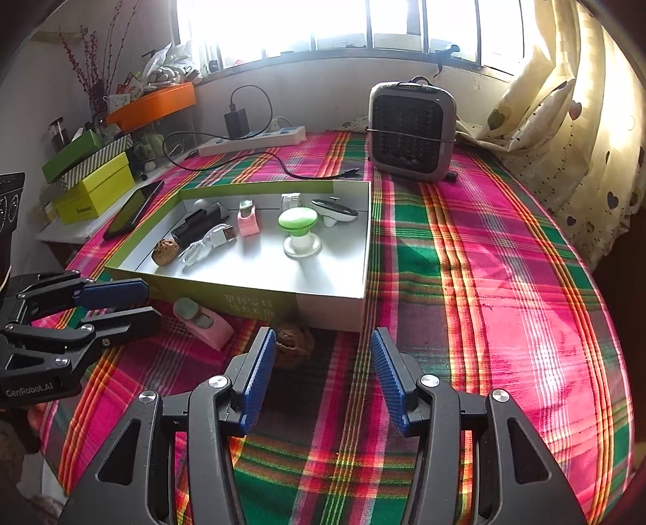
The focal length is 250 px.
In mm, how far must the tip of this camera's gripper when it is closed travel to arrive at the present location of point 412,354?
59

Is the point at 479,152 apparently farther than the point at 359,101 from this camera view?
No

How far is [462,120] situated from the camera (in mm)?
430

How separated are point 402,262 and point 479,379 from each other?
11.0 cm

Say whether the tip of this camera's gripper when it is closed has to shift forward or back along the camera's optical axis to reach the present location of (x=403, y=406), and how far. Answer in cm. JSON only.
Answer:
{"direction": "back", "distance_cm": 6.0}

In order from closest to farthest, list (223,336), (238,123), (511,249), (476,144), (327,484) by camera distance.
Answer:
(327,484)
(223,336)
(511,249)
(476,144)
(238,123)

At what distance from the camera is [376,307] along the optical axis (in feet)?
0.552

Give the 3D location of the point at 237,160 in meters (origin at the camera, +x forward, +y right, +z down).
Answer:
(0.430, -0.162, -0.215)

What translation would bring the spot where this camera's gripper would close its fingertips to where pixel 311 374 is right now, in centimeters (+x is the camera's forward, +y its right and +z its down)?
(0.9, -0.6, 2.4)

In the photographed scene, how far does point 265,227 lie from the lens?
0.243 meters

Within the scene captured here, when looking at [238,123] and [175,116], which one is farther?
[175,116]

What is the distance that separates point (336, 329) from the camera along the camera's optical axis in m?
0.153

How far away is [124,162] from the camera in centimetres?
41.2

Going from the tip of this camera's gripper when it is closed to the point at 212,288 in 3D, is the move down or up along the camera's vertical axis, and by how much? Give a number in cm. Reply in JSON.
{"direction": "up", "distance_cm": 2.6}

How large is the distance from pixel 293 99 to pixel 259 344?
0.634 meters

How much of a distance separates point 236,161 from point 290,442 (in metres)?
0.462

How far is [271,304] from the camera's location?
0.478 ft

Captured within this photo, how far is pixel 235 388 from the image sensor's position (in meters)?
0.075

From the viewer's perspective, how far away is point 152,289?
172 mm

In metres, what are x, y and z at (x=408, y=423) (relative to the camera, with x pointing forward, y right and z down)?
(0.064, 0.027, 0.048)

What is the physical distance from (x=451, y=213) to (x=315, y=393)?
232 millimetres

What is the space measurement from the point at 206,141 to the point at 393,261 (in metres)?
0.727

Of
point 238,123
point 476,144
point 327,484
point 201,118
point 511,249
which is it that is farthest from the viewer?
point 201,118

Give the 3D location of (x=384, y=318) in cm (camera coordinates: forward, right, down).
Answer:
(16.1, 4.3, 3.2)

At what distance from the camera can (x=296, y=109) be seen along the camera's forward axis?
0.540 m

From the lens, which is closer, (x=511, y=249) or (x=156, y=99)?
(x=511, y=249)

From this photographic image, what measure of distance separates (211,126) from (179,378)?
28.70 inches
